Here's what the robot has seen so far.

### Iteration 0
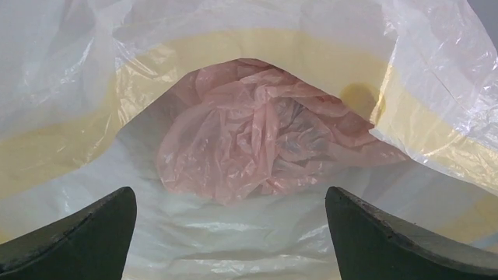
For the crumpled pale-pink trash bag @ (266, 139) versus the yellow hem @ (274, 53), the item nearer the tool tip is the yellow hem.

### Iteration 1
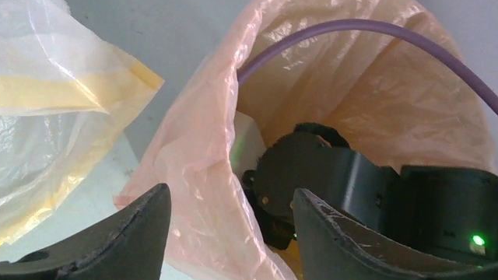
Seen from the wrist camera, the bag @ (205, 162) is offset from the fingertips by 1.3cm to the left.
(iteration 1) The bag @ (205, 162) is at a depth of 17.3cm.

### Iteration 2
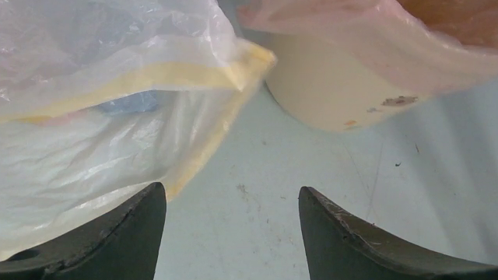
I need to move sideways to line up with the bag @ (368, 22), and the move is 10.5cm to the right.
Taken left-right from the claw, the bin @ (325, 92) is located 10.7cm to the right.
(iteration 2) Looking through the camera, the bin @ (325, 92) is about 37.8cm away.
